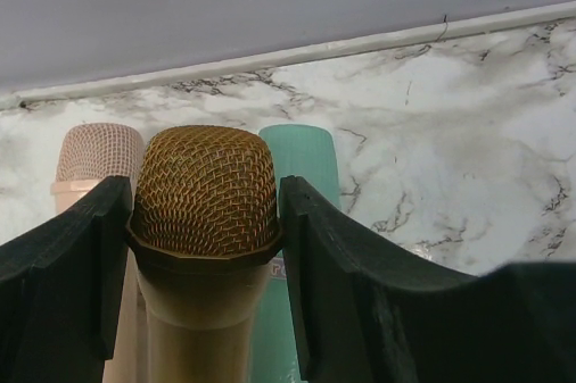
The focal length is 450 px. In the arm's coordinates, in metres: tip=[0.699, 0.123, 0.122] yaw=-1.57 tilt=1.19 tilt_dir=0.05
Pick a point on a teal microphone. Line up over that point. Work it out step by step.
Teal microphone: at (303, 149)
Spot straight below the gripper: (207, 188)
Offset right in the picture ~ 0.036 m
Offset up in the picture ~ 0.027 m
Picture right, in the arm's axes = (cos(yaw), sin(yaw)) = (cos(-1.57), sin(-1.57)) = (0.001, -1.000)
Picture up, in the arm's axes = (-sin(yaw), cos(yaw)) = (1.000, 0.001)
Move = offset right * picture right + offset up * picture up = 0.036 * (0.001, -1.000) + 0.027 * (1.000, 0.001) = (0.027, -0.036) m
New position = tip + move = (0.699, 0.123) + (0.027, -0.036) = (0.726, 0.087) m
Distance to move = sqrt(0.027**2 + (-0.036)**2) = 0.045 m
Lined up before the move (within 0.02 m)? 0.045 >= 0.02, so no
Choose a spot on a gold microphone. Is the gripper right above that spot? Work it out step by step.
Gold microphone: at (204, 232)
Spot straight below the gripper: (207, 188)
Offset right in the picture ~ 0.002 m
Offset up in the picture ~ -0.016 m
Picture right, in the arm's axes = (cos(yaw), sin(yaw)) = (cos(-1.57), sin(-1.57)) = (0.001, -1.000)
Picture up, in the arm's axes = (-sin(yaw), cos(yaw)) = (1.000, 0.001)
Move = offset right * picture right + offset up * picture up = 0.002 * (0.001, -1.000) + (-0.016) * (1.000, 0.001) = (-0.016, -0.002) m
New position = tip + move = (0.699, 0.123) + (-0.016, -0.002) = (0.683, 0.121) m
Distance to move = sqrt((-0.016)**2 + (-0.002)**2) = 0.016 m
Lined up (within 0.02 m)? 0.016 < 0.02, so yes
